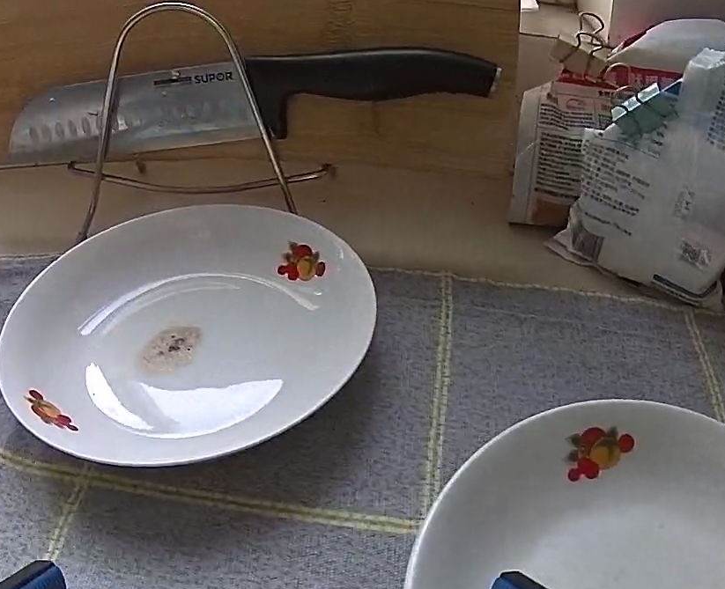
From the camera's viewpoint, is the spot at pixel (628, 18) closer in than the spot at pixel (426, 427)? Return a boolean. False
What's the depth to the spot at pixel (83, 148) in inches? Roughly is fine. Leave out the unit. 15
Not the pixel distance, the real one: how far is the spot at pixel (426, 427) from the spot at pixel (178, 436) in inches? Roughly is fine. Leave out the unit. 4
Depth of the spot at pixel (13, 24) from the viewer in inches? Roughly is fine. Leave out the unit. 14
